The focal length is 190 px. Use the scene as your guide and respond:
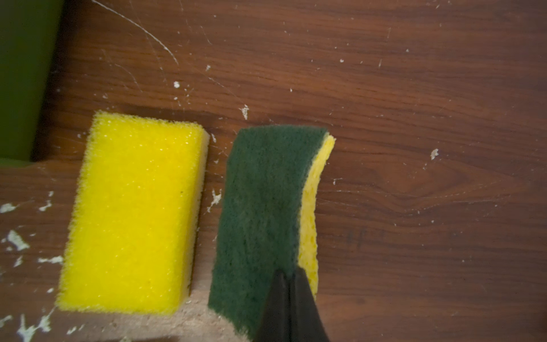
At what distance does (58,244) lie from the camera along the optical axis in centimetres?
13.9

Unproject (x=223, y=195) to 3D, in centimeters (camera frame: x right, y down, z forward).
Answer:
(-4.5, 1.8, 15.1)

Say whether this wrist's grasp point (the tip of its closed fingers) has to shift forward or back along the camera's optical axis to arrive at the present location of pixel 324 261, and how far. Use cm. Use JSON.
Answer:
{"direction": "forward", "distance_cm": 6.5}

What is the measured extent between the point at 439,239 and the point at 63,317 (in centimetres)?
30.2

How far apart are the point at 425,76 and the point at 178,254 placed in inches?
10.83

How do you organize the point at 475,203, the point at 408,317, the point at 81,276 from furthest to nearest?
the point at 475,203, the point at 408,317, the point at 81,276

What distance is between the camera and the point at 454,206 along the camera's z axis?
184 mm

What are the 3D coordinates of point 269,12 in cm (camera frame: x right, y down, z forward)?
(-1.2, -14.6, 18.8)

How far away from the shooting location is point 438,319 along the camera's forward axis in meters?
0.164

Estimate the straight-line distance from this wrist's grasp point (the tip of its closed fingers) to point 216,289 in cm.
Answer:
5.5

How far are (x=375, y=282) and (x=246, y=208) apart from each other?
12.7 centimetres

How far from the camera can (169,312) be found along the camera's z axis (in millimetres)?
123

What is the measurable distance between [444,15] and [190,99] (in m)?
0.286

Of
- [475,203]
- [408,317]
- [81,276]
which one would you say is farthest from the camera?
[475,203]

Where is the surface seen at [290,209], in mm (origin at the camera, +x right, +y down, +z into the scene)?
(5, 20, 106)

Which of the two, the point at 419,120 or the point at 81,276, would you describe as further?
the point at 419,120

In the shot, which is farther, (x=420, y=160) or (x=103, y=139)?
(x=420, y=160)

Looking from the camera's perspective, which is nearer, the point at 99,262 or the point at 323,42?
the point at 99,262

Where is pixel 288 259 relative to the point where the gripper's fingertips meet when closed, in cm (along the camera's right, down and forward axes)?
(0.3, -1.0, 0.0)

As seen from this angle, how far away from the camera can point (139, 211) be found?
0.128 metres

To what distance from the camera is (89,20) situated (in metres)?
0.162

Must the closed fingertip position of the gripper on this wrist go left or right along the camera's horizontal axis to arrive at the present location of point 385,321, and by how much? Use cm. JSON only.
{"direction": "right", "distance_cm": 8.5}

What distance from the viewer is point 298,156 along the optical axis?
0.114 m

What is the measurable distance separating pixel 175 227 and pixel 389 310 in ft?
0.591

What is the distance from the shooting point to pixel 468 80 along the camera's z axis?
20.8cm

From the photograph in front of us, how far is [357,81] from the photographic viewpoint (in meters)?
0.192

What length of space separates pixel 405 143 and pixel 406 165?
0.021 metres
